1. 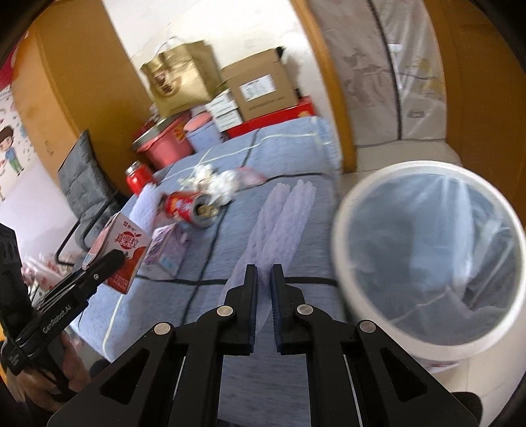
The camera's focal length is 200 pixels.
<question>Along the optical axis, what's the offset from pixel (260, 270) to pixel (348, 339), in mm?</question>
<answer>about -56 millimetres</answer>
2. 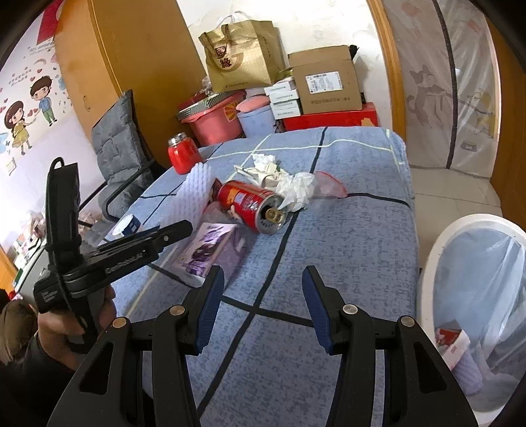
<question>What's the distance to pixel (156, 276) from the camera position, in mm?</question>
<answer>about 241 millimetres</answer>
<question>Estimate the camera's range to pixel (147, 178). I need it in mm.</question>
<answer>about 619 millimetres</answer>
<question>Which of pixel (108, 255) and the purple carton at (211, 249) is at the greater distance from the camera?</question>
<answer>the purple carton at (211, 249)</answer>
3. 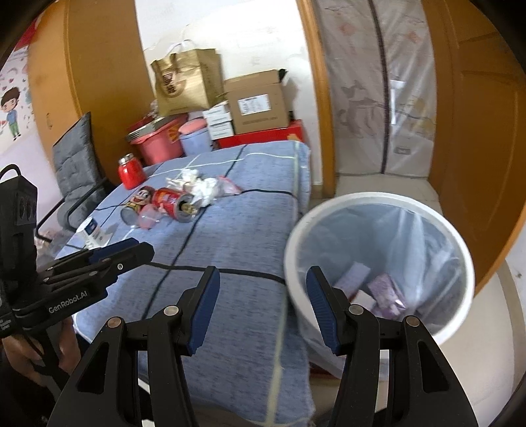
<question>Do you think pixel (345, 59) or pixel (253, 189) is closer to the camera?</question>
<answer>pixel (253, 189)</answer>
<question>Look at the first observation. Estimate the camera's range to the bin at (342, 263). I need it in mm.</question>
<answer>about 165 millimetres</answer>
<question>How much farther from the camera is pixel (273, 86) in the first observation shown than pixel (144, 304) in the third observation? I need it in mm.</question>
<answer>479 millimetres</answer>
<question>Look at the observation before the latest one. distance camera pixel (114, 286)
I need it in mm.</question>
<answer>about 254 millimetres</answer>
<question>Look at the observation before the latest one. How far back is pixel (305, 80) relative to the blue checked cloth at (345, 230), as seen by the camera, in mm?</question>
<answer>about 418 millimetres</answer>
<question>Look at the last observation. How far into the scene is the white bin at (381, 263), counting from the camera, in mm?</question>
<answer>about 293 millimetres</answer>
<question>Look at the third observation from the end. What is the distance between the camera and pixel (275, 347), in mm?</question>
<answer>about 135 millimetres</answer>
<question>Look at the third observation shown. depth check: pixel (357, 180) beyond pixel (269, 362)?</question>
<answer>yes</answer>
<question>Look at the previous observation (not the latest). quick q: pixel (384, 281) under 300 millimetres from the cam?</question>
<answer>yes</answer>
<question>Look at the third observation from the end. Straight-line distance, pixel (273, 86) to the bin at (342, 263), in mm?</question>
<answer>about 771 millimetres</answer>
